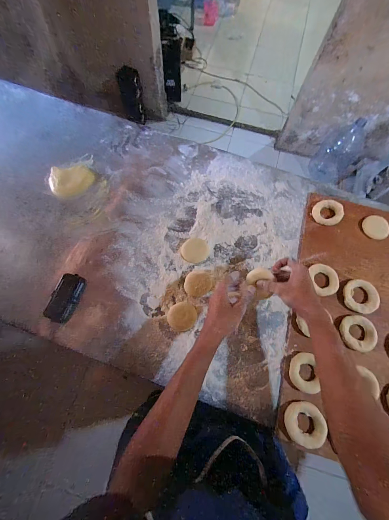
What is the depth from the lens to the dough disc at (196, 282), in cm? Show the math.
Edge pixels: (183, 284), (213, 284)
Physical span parallel to the image plane: about 7.0 cm
Span in the image = 213 - 183 = 30 px
Focal length: about 240 px
Depth = focal length * physical span / span in the image = 240 * 7.0 / 30 = 56.0 cm
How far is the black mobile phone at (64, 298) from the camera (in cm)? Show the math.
Edge pixels: (77, 274), (53, 322)
Physical span parallel to the image plane: about 12.2 cm
Span in the image = sqrt((77 - 53)^2 + (322 - 274)^2) = 54 px
Depth = focal length * physical span / span in the image = 240 * 12.2 / 54 = 54.2 cm
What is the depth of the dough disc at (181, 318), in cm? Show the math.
Edge pixels: (182, 301), (181, 332)
Physical span parallel to the image plane: about 7.0 cm
Span in the image = sqrt((182 - 181)^2 + (332 - 301)^2) = 31 px
Depth = focal length * physical span / span in the image = 240 * 7.0 / 31 = 54.2 cm
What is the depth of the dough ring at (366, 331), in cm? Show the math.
Edge pixels: (340, 333), (377, 333)
Physical span parallel to the image plane: about 8.3 cm
Span in the image = 377 - 340 = 37 px
Depth = focal length * physical span / span in the image = 240 * 8.3 / 37 = 53.8 cm
